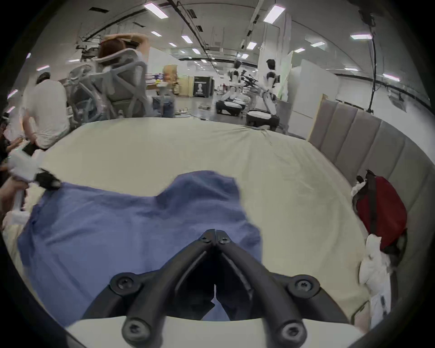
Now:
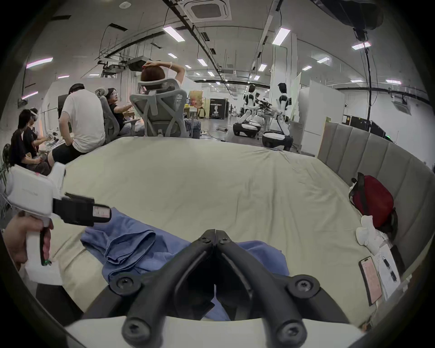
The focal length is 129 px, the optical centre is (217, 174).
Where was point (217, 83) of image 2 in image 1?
[203, 61]
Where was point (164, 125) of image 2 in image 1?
[126, 105]
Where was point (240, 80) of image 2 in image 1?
[228, 58]
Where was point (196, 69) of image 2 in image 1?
[181, 47]
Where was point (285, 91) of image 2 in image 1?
[273, 68]
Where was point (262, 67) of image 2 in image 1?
[251, 46]
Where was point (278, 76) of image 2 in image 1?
[267, 55]
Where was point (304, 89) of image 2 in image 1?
[295, 68]
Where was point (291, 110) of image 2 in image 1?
[279, 88]
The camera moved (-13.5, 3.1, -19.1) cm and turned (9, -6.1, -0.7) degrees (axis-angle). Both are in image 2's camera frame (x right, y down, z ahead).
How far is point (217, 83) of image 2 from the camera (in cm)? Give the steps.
In image 1: (203, 61)
Lens distortion: too large to triangulate
Depth by eye ≈ 612.2 cm
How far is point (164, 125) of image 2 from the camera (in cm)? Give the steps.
In image 1: (126, 105)
Lens distortion: too large to triangulate
Depth by eye ≈ 109.6 cm
